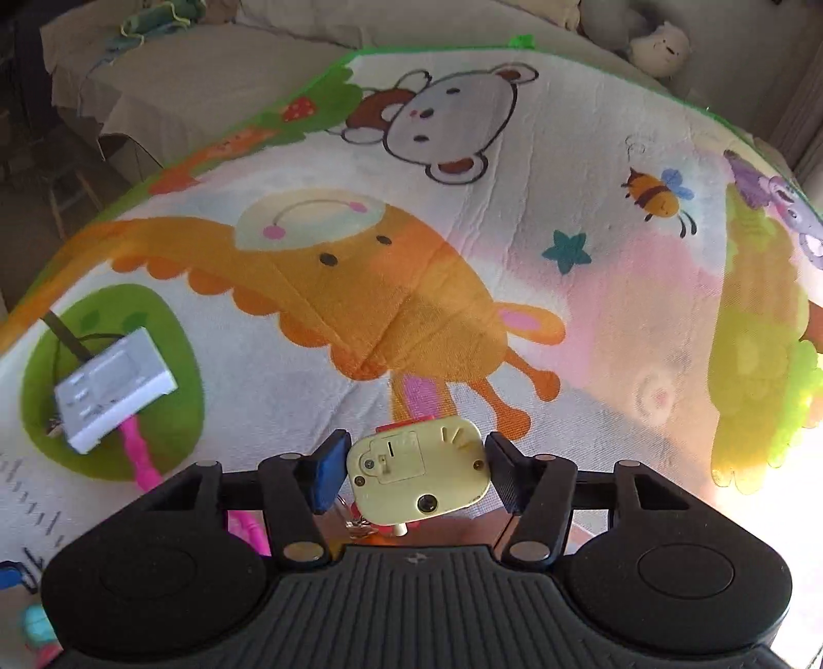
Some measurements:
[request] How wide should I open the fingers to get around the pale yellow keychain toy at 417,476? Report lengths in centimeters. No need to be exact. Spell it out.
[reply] Four centimetres
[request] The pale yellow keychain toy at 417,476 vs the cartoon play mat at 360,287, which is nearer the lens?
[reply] The pale yellow keychain toy
